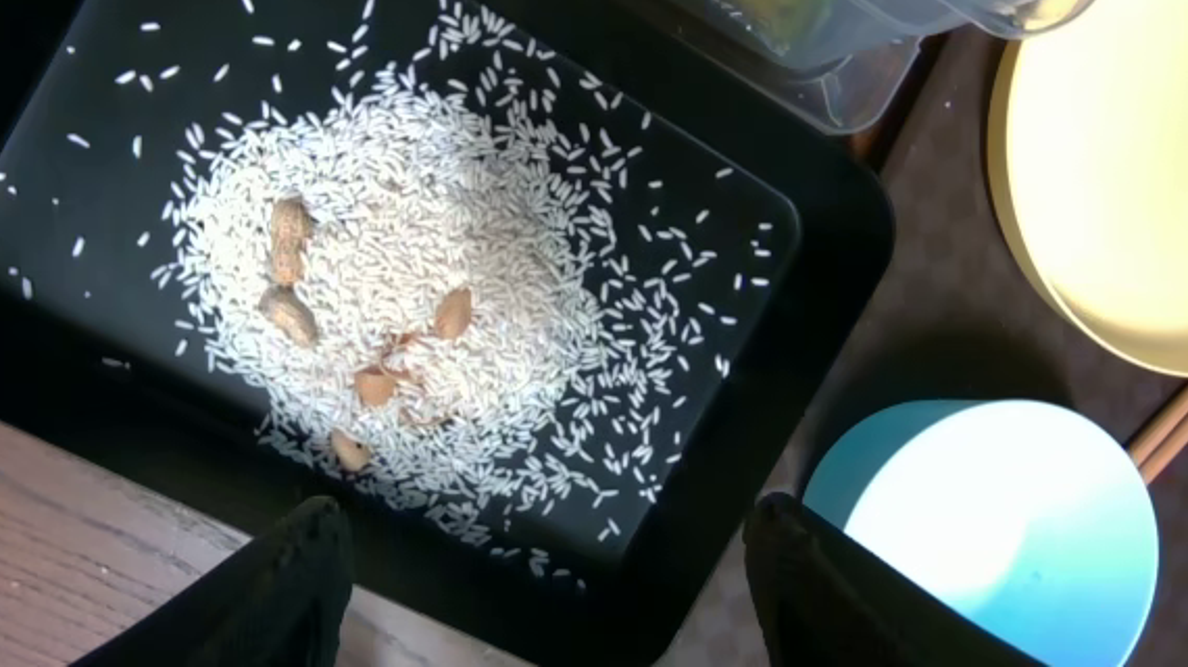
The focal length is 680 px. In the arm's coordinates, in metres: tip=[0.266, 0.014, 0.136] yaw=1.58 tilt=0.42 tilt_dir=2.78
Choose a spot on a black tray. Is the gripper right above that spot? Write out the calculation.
Black tray: pixel (3, 353)
Where the gripper would land: (474, 363)
Gap right in the image ≈ -0.148 m
Gap up in the image ≈ 0.006 m
Image right, in the arm's axes = (cos(yaw), sin(yaw)) = (cos(1.58), sin(1.58)) = (-0.009, 1.000)
Image up, in the arm's axes = (-sin(yaw), cos(yaw)) = (-1.000, -0.009)
Move = gap right × image right + gap up × image up = -0.148 × (-0.009, 1.000) + 0.006 × (-1.000, -0.009) = (-0.005, -0.148) m
New position = tip + move = (0.266, 0.014) + (-0.005, -0.148) = (0.261, -0.134) m
Distance to move = √((-0.005)² + (-0.148)²) = 0.148 m
Lined up (within 0.02 m)? 0.148 ≥ 0.02, so no
